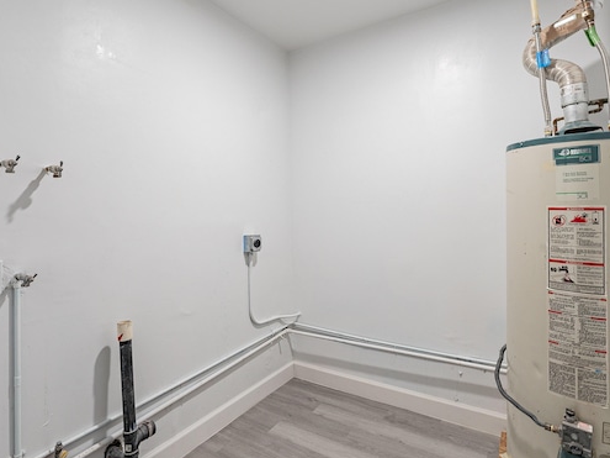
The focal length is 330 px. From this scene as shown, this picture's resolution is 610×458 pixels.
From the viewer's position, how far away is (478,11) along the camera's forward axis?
2099 millimetres

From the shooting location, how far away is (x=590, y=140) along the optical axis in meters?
1.17

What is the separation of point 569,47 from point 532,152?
108 centimetres

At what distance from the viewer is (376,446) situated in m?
1.88

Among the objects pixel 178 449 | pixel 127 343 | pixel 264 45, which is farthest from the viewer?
pixel 264 45

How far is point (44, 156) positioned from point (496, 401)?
105 inches

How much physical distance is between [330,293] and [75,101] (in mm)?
2026

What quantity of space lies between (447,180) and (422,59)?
2.70 feet

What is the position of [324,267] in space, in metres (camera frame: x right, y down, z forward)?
(0.14, 0.31, 2.64)

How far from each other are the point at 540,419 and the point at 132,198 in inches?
76.1

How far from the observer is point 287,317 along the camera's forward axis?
2.68 metres

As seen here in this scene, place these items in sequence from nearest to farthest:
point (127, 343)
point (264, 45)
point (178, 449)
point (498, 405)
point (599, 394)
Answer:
1. point (599, 394)
2. point (127, 343)
3. point (178, 449)
4. point (498, 405)
5. point (264, 45)

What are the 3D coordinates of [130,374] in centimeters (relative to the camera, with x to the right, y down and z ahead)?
(-79, 65, 139)

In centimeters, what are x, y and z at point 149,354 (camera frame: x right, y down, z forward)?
(-81, 65, 162)

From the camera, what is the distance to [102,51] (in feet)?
4.81

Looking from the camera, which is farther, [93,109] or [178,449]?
[178,449]

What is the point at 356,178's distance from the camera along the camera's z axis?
2.49 m

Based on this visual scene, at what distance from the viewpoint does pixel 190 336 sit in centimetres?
185

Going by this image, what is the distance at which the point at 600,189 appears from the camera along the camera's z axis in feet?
3.82

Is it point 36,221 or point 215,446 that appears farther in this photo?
point 215,446

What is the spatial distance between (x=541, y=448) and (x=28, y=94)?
2351 mm

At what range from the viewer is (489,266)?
2.07 meters

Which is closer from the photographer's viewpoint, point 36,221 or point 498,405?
point 36,221
